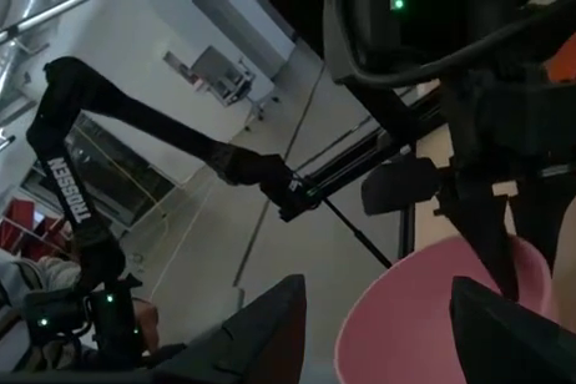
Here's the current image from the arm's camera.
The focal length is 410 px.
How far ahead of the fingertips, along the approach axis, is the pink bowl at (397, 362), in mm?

The pink bowl at (397, 362): 137 mm.

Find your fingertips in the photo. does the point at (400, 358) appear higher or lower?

The point at (400, 358) is lower in the photo.

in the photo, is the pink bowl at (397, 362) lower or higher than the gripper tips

The pink bowl at (397, 362) is lower in the photo.

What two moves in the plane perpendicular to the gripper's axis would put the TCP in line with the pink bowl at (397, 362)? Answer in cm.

The gripper should go 3.2 cm right and 13.3 cm down.

